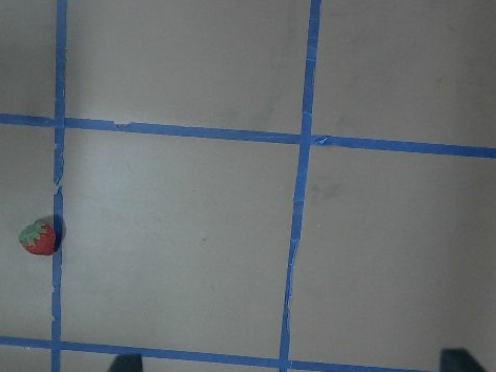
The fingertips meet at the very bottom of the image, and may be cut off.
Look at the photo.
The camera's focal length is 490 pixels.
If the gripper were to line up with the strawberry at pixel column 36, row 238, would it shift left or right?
left
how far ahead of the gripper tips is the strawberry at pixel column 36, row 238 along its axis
approx. 31.1cm
